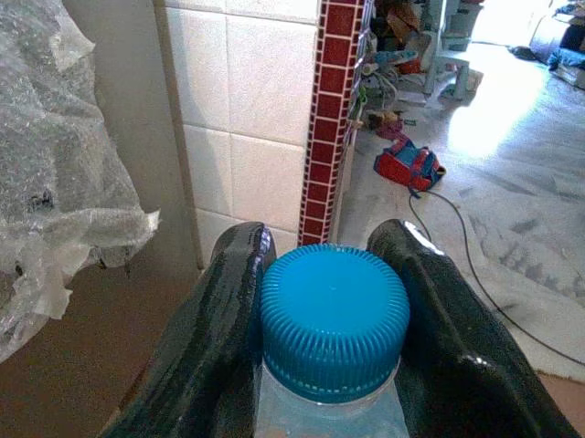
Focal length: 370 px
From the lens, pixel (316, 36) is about 66.4 cm away.
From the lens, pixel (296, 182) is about 83.8 cm away.
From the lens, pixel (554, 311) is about 103.4 cm away.
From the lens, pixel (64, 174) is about 39.9 cm away.
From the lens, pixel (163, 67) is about 70.4 cm away.
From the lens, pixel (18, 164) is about 35.0 cm away.
